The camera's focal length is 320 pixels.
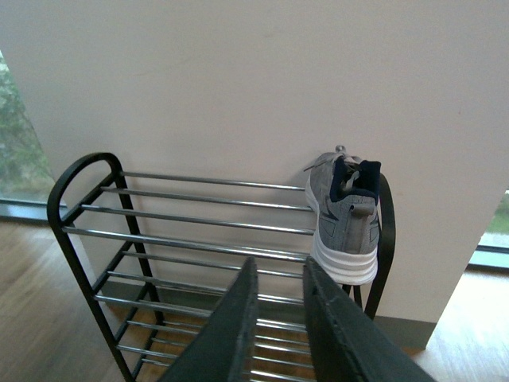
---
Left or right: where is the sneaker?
Right.

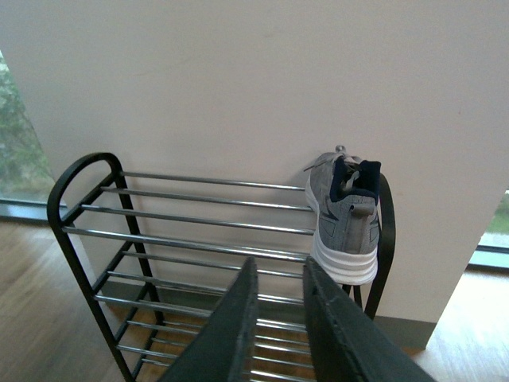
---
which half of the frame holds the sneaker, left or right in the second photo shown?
Right.

